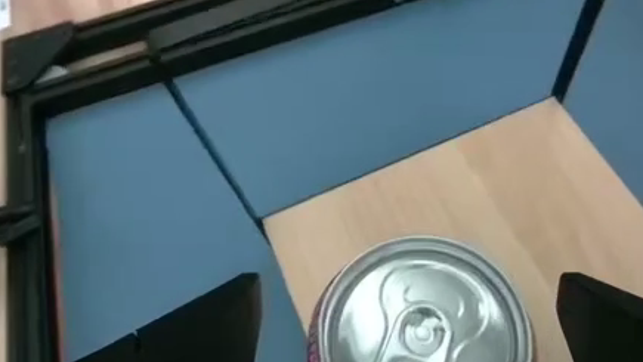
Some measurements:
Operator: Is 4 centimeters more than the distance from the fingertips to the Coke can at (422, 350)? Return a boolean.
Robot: True
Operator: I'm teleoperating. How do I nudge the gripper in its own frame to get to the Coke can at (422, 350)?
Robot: Right 0.4 centimeters, down 2.0 centimeters, forward 0.7 centimeters
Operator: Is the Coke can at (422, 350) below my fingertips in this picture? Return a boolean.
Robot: True
